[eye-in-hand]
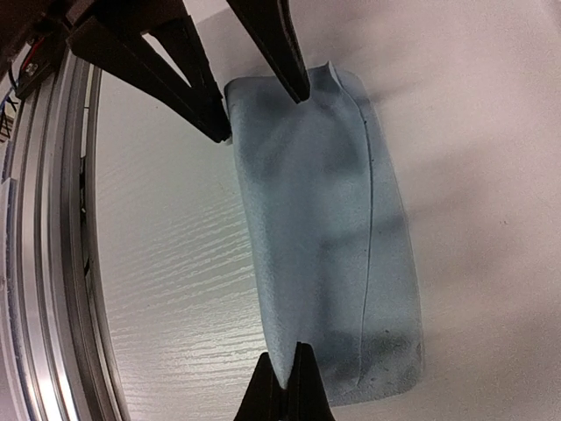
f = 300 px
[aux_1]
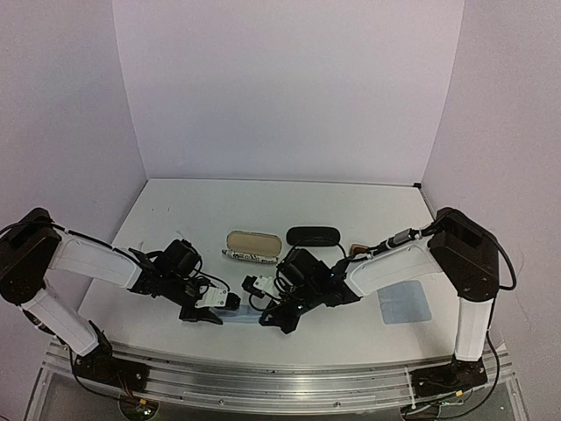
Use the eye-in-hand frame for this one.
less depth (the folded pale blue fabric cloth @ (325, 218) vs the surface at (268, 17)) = the surface at (268, 17)
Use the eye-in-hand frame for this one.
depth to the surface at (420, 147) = 4 in
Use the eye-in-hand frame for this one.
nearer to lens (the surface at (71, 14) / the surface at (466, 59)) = the surface at (71, 14)
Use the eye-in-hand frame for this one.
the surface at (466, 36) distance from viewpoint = 5 in
